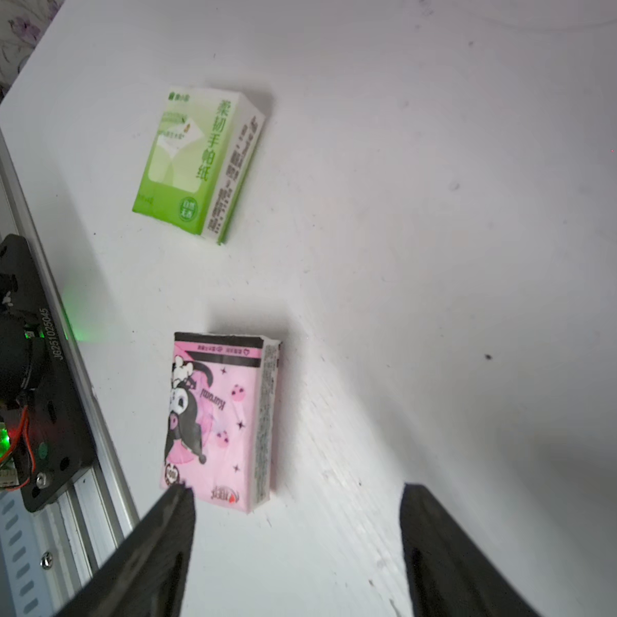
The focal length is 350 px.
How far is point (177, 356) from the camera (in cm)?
17.0
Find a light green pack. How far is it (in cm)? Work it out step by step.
Pixel: (194, 161)
Opposite edges: (153, 141), (245, 174)
Apparent span = sqrt((245 - 153)**2 + (174 - 141)**2) = 98 px
True span ~ 5.4 cm
Distance = focal length * true span / apparent span = 350 * 5.4 / 98 = 19.3 cm
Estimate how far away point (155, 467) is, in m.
0.204
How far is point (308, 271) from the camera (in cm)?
17.5
